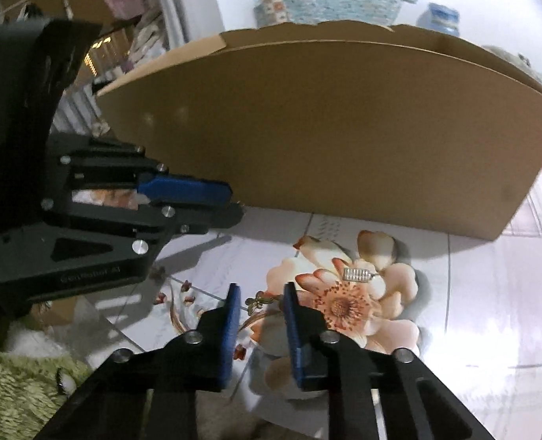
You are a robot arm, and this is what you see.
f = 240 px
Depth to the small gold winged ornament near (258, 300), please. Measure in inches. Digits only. 5.2
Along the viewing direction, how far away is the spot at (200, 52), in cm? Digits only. 23.1
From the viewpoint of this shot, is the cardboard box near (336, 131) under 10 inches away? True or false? True.
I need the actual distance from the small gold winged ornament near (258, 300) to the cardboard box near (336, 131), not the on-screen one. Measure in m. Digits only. 0.100
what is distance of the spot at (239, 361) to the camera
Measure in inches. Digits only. 4.4
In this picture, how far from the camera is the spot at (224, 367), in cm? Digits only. 6.4
